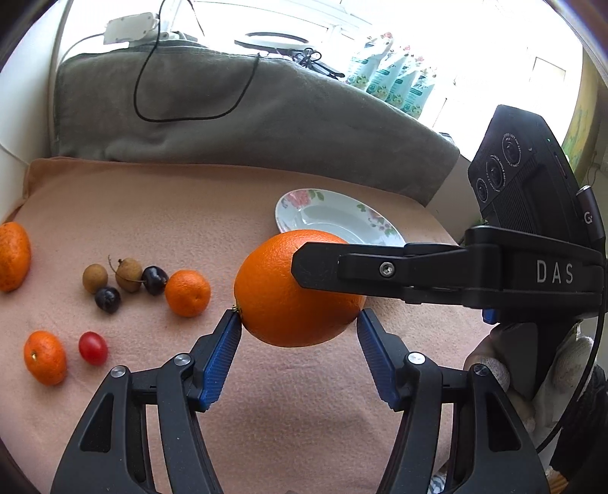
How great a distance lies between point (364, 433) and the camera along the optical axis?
133 millimetres

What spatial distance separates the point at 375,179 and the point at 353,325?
0.34m

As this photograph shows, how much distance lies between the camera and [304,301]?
0.10 m

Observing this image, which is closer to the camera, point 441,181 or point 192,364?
point 192,364

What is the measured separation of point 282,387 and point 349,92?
391 millimetres

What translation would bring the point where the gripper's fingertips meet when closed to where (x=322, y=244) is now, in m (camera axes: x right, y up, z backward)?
(0.009, 0.038, 0.041)

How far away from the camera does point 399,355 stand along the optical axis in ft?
0.25

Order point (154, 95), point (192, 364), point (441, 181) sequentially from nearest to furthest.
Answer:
point (192, 364) < point (154, 95) < point (441, 181)

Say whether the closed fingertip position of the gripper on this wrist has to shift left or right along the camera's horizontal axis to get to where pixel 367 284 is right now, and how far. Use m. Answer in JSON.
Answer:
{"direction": "right", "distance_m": 0.024}

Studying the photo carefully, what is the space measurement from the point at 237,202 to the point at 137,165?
18.2 cm

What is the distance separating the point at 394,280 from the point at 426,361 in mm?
34

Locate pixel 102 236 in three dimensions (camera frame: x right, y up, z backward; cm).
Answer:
(-21.2, 1.7, -18.5)

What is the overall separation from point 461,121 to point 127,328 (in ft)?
6.26

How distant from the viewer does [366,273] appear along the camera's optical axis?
0.08m

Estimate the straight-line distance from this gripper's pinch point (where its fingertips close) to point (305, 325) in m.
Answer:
0.03

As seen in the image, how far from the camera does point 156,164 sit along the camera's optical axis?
0.29 m

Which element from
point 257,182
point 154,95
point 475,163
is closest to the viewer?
point 475,163

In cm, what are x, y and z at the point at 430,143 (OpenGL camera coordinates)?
(27.8, 23.2, -40.0)

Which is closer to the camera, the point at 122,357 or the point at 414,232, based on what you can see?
the point at 122,357

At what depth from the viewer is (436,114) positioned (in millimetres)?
1134

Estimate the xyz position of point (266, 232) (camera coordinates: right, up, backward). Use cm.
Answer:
(-3.8, 2.3, -27.3)

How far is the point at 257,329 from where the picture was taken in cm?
10.6

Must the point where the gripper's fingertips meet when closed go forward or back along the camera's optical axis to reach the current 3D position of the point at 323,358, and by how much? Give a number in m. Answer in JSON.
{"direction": "forward", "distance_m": 0.045}

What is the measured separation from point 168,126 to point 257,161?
0.15 m

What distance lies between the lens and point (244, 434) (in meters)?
0.12

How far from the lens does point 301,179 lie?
1.243 ft

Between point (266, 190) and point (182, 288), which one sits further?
point (266, 190)
